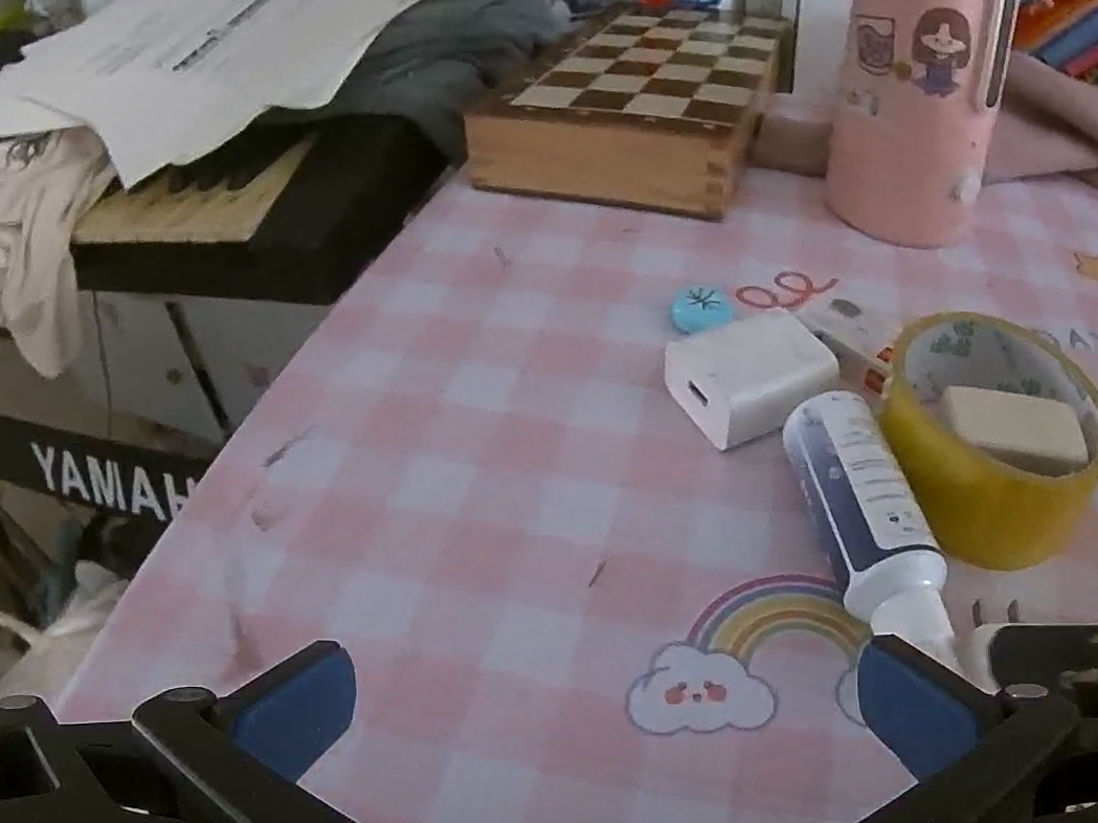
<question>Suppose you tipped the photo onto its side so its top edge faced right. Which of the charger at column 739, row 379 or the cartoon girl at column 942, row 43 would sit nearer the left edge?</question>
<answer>The charger</answer>
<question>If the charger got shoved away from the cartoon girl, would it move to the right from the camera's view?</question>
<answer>No</answer>
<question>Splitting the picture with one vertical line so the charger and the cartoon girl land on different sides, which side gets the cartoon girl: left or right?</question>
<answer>Right</answer>
